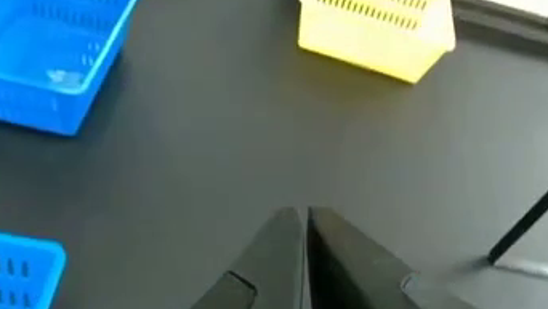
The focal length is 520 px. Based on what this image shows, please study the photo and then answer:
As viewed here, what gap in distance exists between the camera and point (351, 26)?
493mm

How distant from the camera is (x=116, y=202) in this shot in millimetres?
347

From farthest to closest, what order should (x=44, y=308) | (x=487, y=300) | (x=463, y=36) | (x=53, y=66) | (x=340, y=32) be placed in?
(x=463, y=36) → (x=340, y=32) → (x=53, y=66) → (x=487, y=300) → (x=44, y=308)

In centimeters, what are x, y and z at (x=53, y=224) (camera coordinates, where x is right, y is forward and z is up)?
(-13.7, 32.5, -4.4)

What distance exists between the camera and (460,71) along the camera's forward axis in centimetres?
56.7

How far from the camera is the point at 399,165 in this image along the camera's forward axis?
44.0 centimetres

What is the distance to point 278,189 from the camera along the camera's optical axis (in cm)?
39.0

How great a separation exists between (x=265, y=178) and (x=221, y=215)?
50 mm

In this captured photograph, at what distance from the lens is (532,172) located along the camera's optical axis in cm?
47.6

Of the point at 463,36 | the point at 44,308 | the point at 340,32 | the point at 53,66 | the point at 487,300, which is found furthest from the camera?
the point at 463,36

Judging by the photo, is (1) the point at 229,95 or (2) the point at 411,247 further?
(1) the point at 229,95

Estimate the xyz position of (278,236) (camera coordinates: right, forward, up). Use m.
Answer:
(0.001, 0.090, -0.014)

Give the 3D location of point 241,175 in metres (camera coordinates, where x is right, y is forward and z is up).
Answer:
(-0.025, 0.391, -0.015)

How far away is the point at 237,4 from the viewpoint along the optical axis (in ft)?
1.83

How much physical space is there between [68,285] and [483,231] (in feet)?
0.99

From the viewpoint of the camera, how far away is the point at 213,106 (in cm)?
43.5

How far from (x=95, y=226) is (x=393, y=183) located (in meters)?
0.23

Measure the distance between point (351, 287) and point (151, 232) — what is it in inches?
11.06

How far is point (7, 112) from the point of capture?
35.5 centimetres

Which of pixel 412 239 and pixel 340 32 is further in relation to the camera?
pixel 340 32

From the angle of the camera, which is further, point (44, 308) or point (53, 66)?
point (53, 66)

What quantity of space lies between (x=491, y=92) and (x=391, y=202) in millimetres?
225

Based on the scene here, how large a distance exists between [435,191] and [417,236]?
0.06 m
